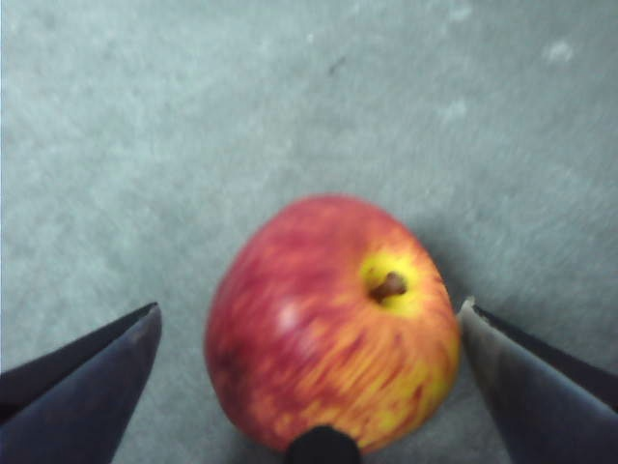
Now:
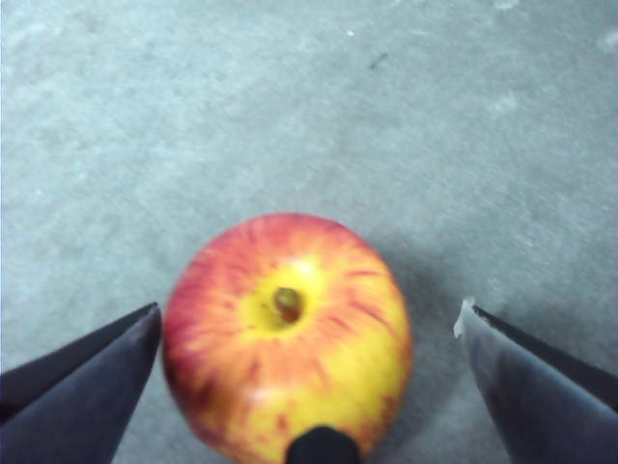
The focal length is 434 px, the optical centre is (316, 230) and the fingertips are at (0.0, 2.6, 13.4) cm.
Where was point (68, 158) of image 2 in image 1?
[21, 157]
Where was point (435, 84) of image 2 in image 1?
[390, 90]
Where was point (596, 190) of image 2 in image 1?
[537, 192]
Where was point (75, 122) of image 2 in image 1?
[30, 120]
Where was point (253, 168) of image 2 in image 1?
[211, 169]
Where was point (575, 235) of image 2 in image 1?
[515, 235]
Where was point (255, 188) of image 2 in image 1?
[213, 188]
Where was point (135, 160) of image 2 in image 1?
[91, 160]
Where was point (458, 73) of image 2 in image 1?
[412, 80]
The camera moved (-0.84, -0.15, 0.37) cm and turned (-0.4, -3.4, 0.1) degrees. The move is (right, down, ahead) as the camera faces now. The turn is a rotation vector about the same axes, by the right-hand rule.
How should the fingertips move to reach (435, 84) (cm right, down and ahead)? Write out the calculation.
In image 1: (390, 90)
Lens distortion: small
Without the rotation = (390, 90) rotated by (0.4, 3.4, -0.1) degrees = (417, 85)
Shift in x = 417 - 435 = -18 px
Pixels from centre = 417 - 316 = 101 px
Depth = (focal length * move right - pixels from centre * move ahead) / shift = (434 * (-0.84) - 101 * 0.37) / (-18) = (-364.56 - 37.37) / (-18) = -401.93 / (-18) = 22.3 cm
Right of the camera = (x - centre x) * depth / focal length = (435 - 316) * 22.3 / 434 = 6.1 cm
Down from the camera = (y - centre y) * depth / focal length = (84 - 230) * 22.3 / 434 = -7.5 cm
From the fingertips = (right, down, depth) - fingertips = (6.1, -7.5, 22.3) - (0.0, 2.6, 13.4) = (6.1, -10.1, 8.9) cm
Between the fingers? no
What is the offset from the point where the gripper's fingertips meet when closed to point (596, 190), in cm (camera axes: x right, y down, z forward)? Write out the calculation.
In image 1: (537, 192)
Lens distortion: small
Without the rotation = (537, 192) rotated by (0.4, 3.4, -0.1) degrees = (571, 187)
Shift in x = 571 - 596 = -25 px
Pixels from centre = 571 - 316 = 255 px
Depth = (focal length * move right - pixels from centre * move ahead) / shift = (434 * (-0.84) - 255 * 0.37) / (-25) = (-364.56 - 94.35) / (-25) = -458.91 / (-25) = 18.4 cm
Right of the camera = (x - centre x) * depth / focal length = (596 - 316) * 18.4 / 434 = 11.9 cm
Down from the camera = (y - centre y) * depth / focal length = (190 - 230) * 18.4 / 434 = -1.7 cm
From the fingertips = (right, down, depth) - fingertips = (11.9, -1.7, 18.4) - (0.0, 2.6, 13.4) = (11.9, -4.3, 5.0) cm
Between the fingers? no
